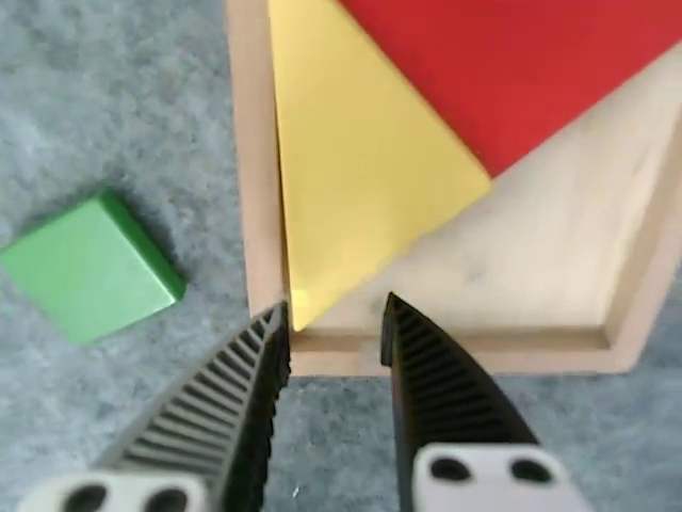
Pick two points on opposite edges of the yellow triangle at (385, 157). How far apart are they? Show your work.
Actual size ≈ 4.3 cm
Edge pixels: (281, 165), (470, 151)
Size in the image = √((470 - 281)² + (165 - 151)²) = 190 px
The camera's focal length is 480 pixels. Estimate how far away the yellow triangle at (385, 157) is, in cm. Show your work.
Distance = focal length × actual size / size in the image = 480 × 4.3 / 190 = 10.9 cm
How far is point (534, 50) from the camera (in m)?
0.100
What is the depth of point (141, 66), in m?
0.111
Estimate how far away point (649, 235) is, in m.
0.126
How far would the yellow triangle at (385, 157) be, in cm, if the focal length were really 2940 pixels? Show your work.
Distance = focal length × actual size / size in the image = 2940 × 4.3 / 190 = 66.5 cm
